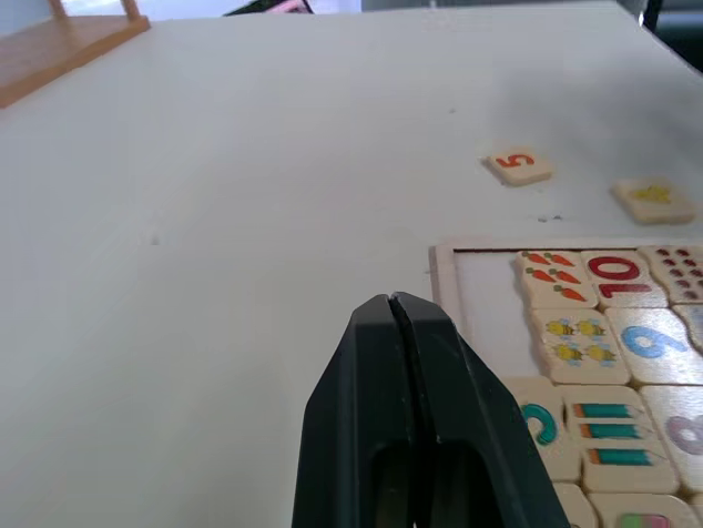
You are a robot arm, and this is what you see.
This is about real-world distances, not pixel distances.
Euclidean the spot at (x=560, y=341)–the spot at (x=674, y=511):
63 mm
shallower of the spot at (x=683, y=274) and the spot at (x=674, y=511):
The spot at (x=674, y=511)
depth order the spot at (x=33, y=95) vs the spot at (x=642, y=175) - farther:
The spot at (x=33, y=95)
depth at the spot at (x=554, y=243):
213 mm
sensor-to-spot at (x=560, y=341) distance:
169 mm
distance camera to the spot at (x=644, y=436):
140 mm
